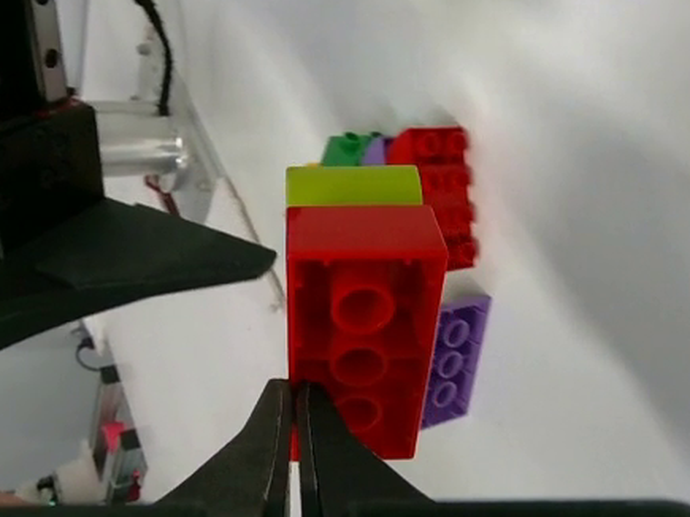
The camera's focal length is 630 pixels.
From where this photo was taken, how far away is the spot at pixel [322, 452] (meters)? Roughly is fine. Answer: It's 0.10 m away.
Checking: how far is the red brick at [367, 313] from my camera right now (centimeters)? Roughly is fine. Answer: It's about 13 cm away.
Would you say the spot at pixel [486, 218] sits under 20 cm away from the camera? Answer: No.
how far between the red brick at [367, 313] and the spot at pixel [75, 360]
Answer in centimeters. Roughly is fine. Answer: Around 155 cm.
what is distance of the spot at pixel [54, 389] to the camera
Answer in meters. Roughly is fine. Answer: Somewhere near 1.53 m.
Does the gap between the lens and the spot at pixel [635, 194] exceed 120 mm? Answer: Yes.
